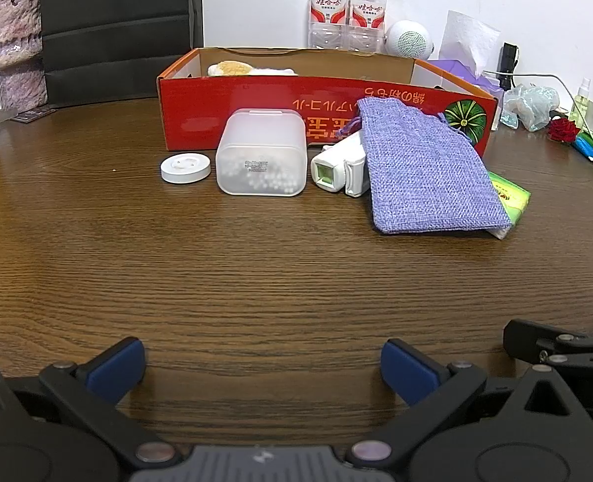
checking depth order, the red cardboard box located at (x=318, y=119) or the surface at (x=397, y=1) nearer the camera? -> the red cardboard box located at (x=318, y=119)
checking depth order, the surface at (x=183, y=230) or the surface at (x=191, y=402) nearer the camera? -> the surface at (x=191, y=402)
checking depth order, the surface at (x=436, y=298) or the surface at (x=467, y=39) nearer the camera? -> the surface at (x=436, y=298)
